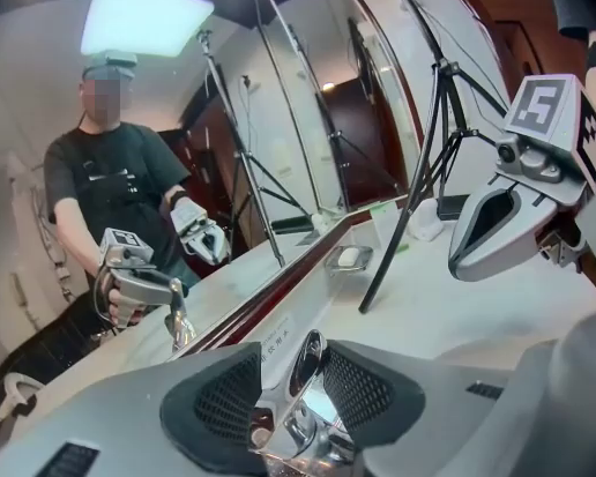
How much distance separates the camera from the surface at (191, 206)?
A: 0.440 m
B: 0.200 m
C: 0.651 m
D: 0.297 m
A
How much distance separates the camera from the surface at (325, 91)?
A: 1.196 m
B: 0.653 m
B
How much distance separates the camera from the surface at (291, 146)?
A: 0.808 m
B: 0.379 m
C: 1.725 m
A
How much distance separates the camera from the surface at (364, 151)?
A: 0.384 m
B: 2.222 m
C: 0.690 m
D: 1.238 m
C
